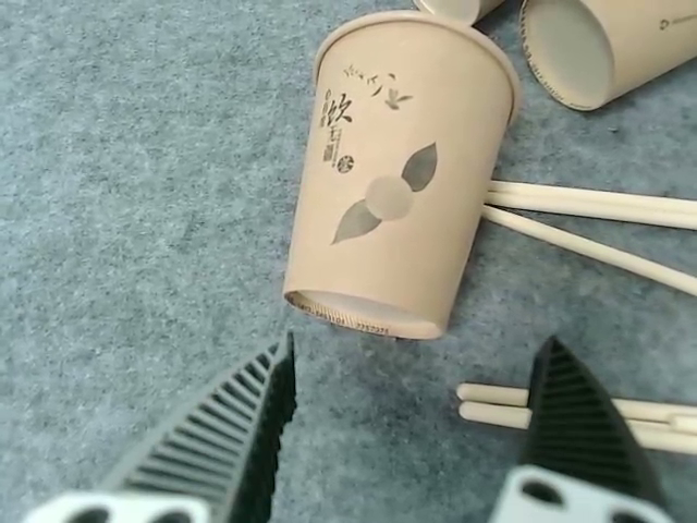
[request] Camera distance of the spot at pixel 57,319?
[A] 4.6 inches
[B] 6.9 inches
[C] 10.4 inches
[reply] B
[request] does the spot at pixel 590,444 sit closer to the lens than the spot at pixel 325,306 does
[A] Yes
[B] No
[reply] A
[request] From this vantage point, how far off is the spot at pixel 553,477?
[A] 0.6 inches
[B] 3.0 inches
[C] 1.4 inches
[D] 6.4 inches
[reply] B
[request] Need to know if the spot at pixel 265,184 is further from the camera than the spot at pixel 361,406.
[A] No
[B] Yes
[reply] B
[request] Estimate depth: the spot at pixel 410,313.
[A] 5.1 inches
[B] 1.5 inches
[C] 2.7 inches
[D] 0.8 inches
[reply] A
